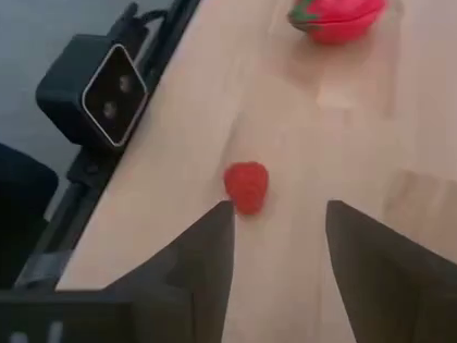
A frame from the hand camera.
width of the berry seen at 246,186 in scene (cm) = 2
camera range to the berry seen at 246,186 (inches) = 7
